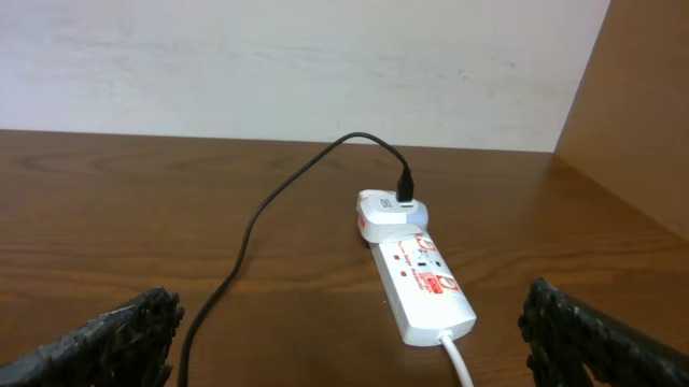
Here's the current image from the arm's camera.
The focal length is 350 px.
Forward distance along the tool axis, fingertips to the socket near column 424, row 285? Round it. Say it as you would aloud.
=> Seventeen centimetres
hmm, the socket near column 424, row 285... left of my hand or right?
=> Right
